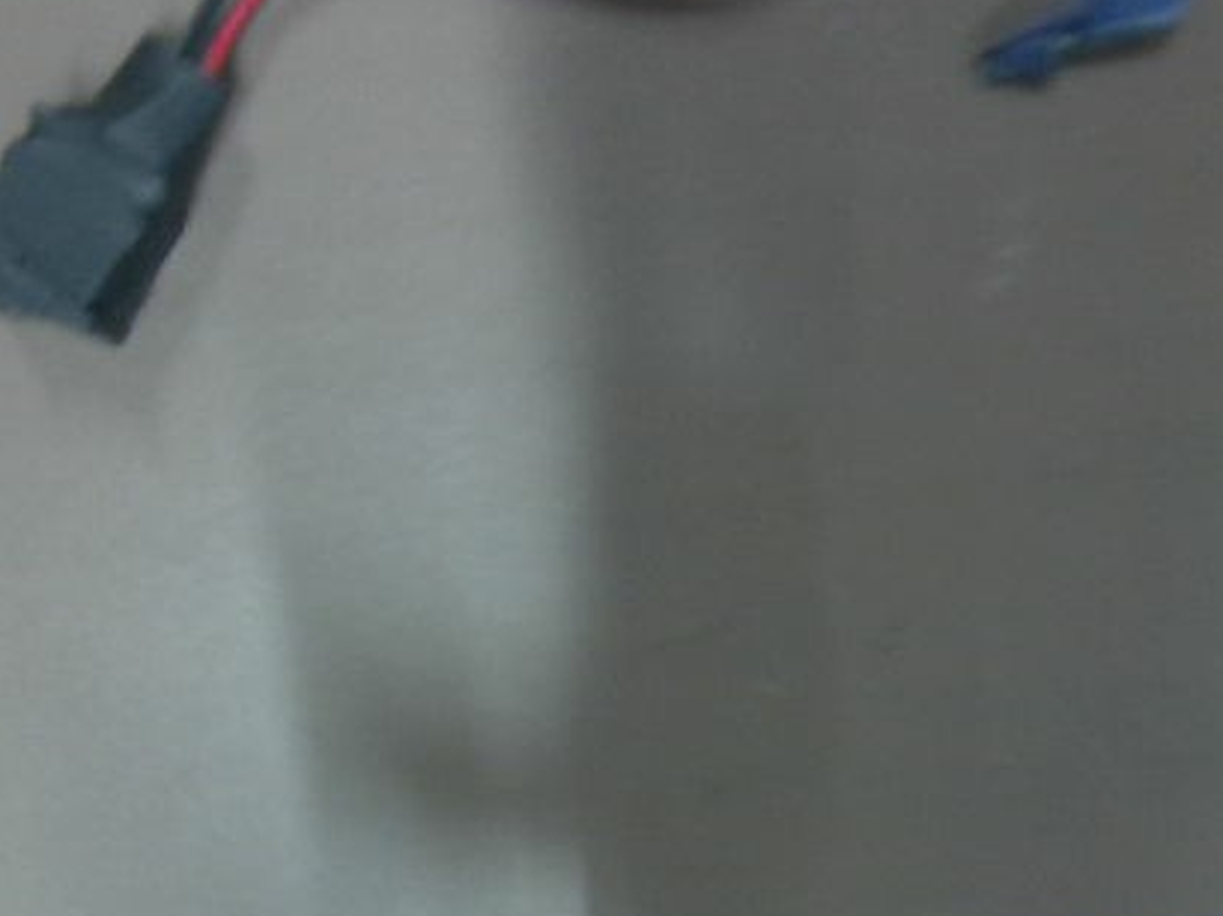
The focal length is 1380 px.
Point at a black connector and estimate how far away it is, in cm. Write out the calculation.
Pixel: (70, 234)
Opposite edges: (20, 315), (167, 42)
Span in pixels = sqrt((167 - 20)**2 + (315 - 42)**2) = 310 px
Actual span ~ 3.9 cm
Distance = focal length * actual span / span in pixels = 1380 * 3.9 / 310 = 17.4 cm
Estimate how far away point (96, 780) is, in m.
0.20
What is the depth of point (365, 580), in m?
0.19
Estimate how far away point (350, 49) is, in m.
0.18
